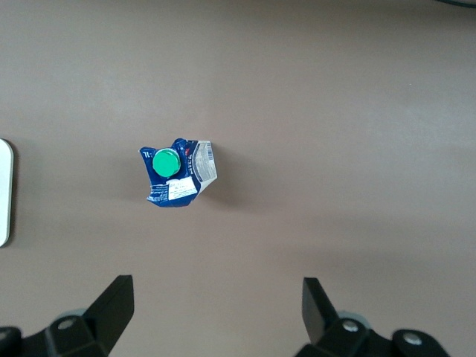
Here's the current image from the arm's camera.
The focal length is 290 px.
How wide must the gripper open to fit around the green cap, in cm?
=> 3.3
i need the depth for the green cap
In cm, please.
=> 33.9
